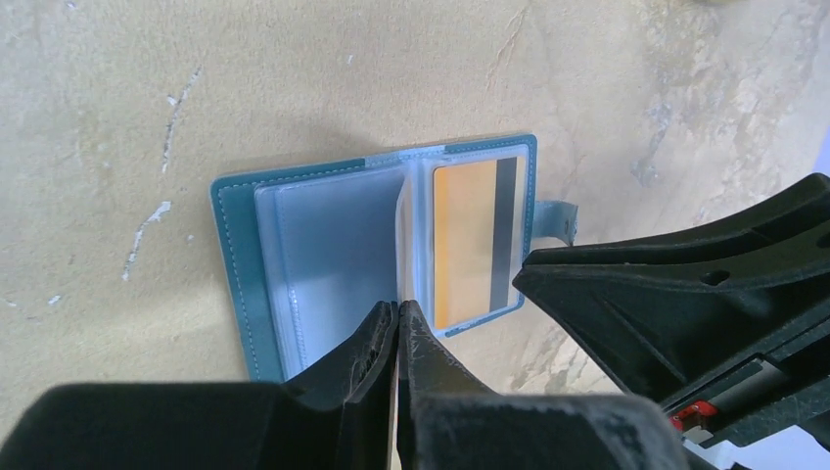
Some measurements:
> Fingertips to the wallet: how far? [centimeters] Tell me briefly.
Straight-line range from the fingertips to the wallet: 6 centimetres.
